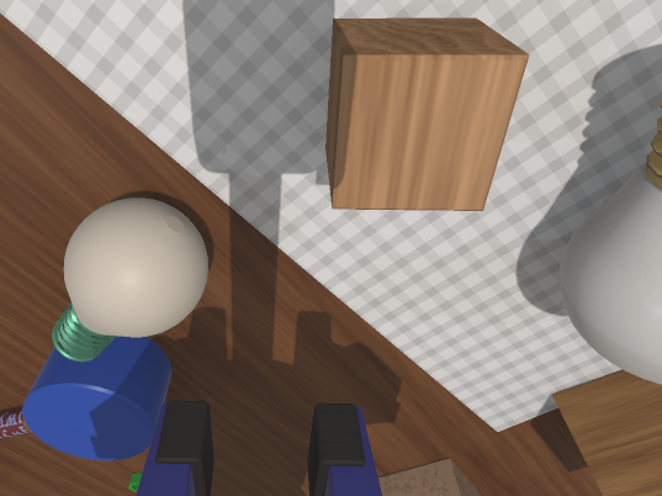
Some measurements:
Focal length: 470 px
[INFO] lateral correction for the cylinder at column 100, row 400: Left.
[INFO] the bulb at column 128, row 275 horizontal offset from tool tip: 3.1 cm to the left.
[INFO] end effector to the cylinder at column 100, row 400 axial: 2.6 cm.
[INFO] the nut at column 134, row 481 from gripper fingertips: 14.8 cm.
